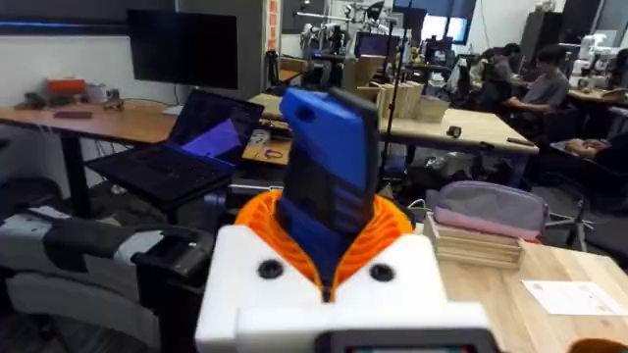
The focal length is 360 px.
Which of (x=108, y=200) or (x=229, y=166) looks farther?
(x=108, y=200)

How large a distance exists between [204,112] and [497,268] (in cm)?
88.9

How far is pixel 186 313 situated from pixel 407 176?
255.7 cm

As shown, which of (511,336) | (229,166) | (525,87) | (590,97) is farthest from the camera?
(525,87)

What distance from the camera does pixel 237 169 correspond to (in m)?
0.992

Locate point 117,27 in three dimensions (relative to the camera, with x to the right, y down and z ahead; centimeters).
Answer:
(-114.8, -82.1, 204.8)

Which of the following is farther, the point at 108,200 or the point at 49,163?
the point at 108,200

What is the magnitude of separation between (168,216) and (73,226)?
1.416 feet

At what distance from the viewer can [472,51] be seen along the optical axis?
5.634 metres

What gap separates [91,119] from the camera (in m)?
1.545

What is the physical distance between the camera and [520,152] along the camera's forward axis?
6.890ft

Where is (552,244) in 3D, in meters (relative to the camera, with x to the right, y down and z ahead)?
(1.616, 0.507, 2.469)

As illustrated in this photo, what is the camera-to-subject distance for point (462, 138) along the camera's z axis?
6.996ft

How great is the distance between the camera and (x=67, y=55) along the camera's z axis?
176.9cm

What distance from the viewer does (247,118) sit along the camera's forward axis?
3.407 feet

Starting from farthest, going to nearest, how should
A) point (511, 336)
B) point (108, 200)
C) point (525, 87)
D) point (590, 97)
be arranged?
point (525, 87) > point (590, 97) > point (108, 200) > point (511, 336)

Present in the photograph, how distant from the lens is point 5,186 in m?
1.428

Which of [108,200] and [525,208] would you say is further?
[108,200]

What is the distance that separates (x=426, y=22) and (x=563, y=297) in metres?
5.613

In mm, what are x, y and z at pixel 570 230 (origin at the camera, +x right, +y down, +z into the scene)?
(1741, 413, 2473)

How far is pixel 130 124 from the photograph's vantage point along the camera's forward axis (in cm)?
153.2

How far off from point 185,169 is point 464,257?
2.324 feet

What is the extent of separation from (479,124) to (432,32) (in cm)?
362.2
